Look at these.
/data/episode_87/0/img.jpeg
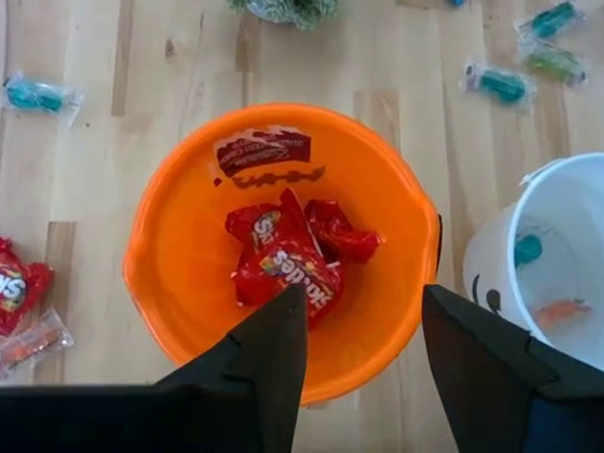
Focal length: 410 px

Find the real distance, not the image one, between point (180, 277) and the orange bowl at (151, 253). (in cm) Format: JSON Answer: {"estimate_cm": 3.5}
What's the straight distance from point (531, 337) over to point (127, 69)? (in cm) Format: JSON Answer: {"estimate_cm": 40.2}
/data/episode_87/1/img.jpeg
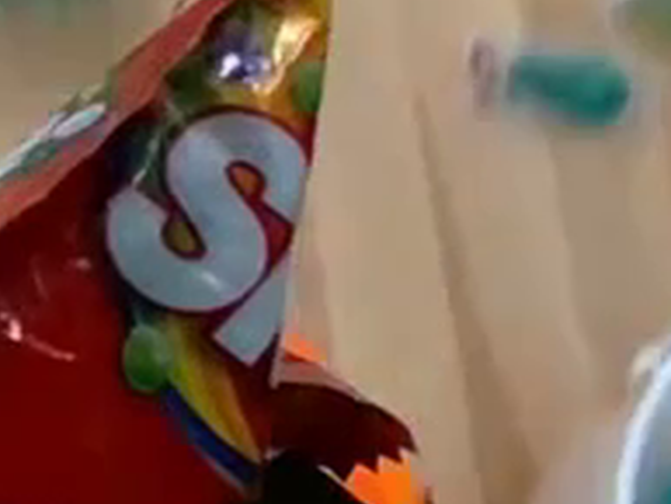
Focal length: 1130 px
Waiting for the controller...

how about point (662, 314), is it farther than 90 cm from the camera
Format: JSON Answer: {"estimate": false}
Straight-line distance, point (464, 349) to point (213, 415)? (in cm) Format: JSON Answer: {"estimate_cm": 33.9}
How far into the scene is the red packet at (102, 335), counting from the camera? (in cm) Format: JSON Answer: {"estimate_cm": 8.5}
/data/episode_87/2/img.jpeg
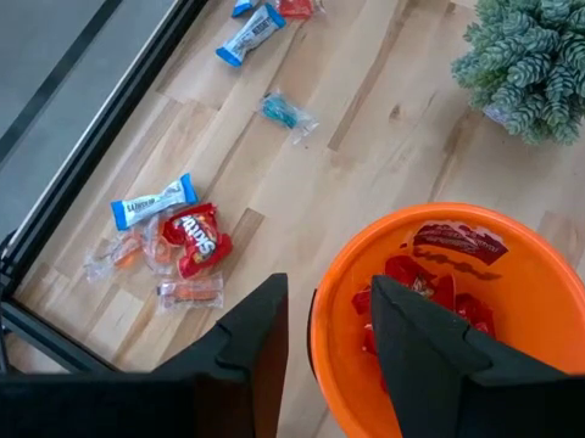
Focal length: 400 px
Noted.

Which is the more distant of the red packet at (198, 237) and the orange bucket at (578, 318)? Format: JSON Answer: {"estimate": "red packet"}
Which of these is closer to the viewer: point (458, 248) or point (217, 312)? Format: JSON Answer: {"estimate": "point (458, 248)"}
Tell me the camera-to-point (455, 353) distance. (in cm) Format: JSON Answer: {"estimate_cm": 6.4}
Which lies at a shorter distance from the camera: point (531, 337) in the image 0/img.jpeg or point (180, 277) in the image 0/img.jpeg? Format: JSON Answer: {"estimate": "point (531, 337) in the image 0/img.jpeg"}
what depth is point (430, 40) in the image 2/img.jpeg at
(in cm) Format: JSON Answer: {"estimate_cm": 43.7}
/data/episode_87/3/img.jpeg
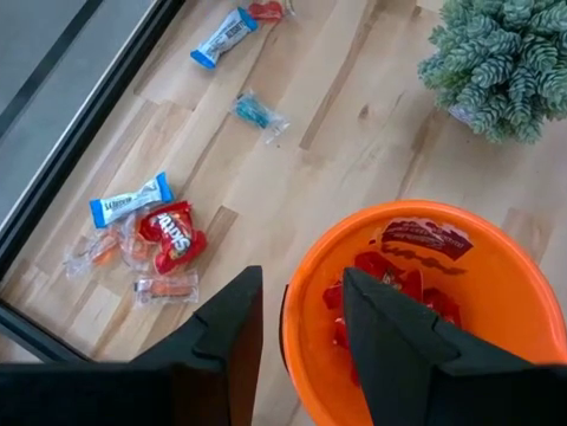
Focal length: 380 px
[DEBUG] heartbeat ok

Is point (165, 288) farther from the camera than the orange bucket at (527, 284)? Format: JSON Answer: {"estimate": true}
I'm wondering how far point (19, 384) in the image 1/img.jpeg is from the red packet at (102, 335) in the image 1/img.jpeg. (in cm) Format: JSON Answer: {"estimate_cm": 0.7}
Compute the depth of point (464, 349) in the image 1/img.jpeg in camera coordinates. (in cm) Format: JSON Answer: {"estimate_cm": 42.3}
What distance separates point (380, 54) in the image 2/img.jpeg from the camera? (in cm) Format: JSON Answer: {"estimate_cm": 44.1}
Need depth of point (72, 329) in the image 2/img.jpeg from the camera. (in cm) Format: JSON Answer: {"estimate_cm": 40.4}
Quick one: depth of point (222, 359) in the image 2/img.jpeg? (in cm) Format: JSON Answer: {"estimate_cm": 6.2}
